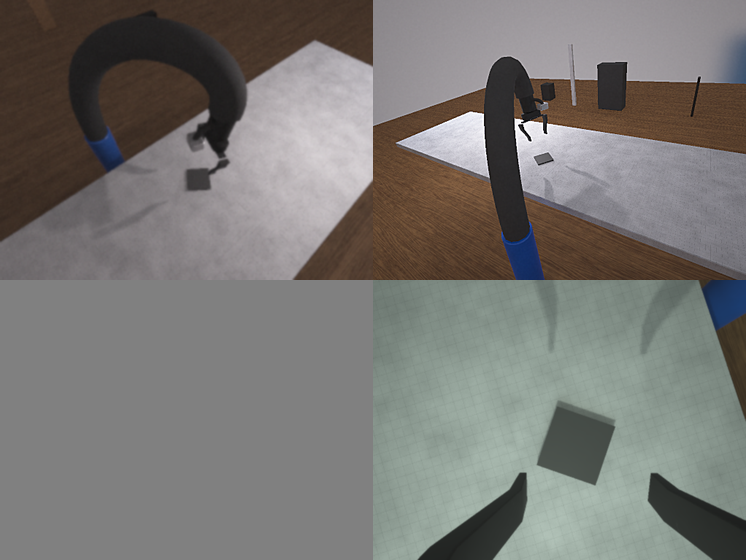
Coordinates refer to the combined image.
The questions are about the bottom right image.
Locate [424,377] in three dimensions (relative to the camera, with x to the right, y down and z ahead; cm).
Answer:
(-16.5, -5.2, 23.9)

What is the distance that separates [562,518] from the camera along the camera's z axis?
236 millimetres

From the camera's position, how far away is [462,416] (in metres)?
0.238

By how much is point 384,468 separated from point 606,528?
10.85 inches

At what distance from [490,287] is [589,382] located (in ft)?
0.555

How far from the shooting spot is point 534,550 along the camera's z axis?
234 mm

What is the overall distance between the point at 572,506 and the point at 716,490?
6.95 inches

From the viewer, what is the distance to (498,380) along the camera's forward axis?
0.240 m

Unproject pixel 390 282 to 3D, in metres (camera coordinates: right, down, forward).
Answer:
(-0.208, -0.169, 0.242)

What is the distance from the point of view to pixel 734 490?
239 millimetres

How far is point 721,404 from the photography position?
24.2 centimetres

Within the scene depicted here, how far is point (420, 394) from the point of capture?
238 millimetres

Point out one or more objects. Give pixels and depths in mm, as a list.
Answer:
- tile (575,446): 231 mm

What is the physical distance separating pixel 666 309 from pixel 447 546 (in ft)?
1.005

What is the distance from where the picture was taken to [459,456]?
237 mm
